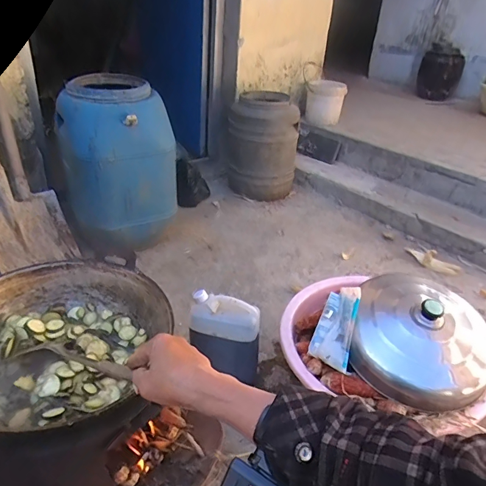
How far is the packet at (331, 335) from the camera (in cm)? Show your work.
Edges: (352, 287), (336, 370)
Physical size: about 17.5 cm
Size in the image = sqrt((352 - 336)^2 + (370 - 287)^2) = 85 px
Focal length: about 410 px
Distance = focal length * physical size / size in the image = 410 * 17.5 / 85 = 84.4 cm
